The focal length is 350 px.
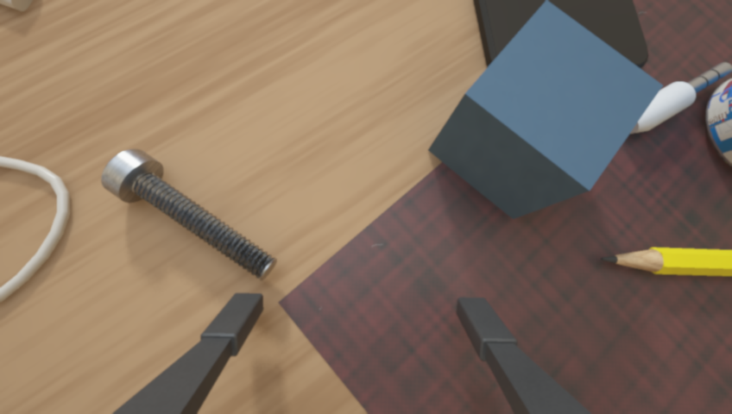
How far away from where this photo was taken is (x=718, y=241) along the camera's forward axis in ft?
0.501

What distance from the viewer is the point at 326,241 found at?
0.141 meters

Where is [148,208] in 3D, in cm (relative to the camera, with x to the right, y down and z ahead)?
(-8.6, 0.1, 13.8)

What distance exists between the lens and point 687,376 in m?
0.139

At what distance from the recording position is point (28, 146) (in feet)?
0.460

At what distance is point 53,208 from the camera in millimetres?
136

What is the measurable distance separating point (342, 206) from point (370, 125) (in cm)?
3.8

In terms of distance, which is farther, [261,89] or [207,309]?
[261,89]

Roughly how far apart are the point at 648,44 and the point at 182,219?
0.743ft

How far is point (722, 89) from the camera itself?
159 millimetres

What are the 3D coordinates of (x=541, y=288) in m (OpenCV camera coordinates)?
(0.071, 0.033, 0.143)

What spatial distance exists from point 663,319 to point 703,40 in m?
0.141

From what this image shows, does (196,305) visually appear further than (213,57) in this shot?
No

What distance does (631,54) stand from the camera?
0.526ft

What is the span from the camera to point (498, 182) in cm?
13.3

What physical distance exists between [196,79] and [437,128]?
0.107 metres

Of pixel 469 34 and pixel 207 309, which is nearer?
pixel 207 309
